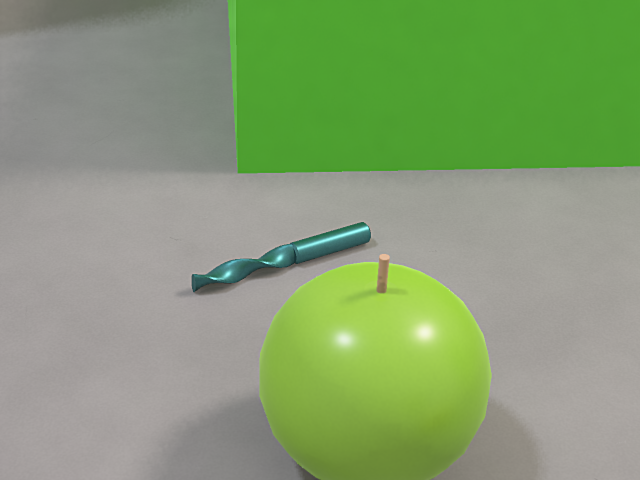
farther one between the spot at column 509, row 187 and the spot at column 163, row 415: the spot at column 509, row 187
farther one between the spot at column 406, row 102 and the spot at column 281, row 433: the spot at column 406, row 102
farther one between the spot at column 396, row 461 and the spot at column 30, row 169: the spot at column 30, row 169
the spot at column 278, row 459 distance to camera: 279 mm
